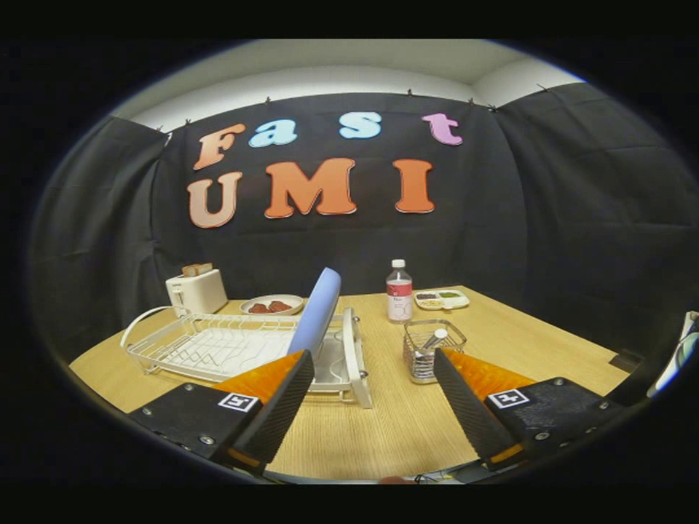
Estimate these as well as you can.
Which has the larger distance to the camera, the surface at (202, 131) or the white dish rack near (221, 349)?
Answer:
the surface at (202, 131)
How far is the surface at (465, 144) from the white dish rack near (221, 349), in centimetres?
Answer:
around 113.4 cm
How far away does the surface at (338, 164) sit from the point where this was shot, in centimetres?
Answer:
around 80.2 cm
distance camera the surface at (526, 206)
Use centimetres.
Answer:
around 79.3 cm
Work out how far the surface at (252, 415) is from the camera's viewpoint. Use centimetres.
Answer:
around 6.6 cm
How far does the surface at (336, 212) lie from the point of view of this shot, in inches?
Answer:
around 32.5 in
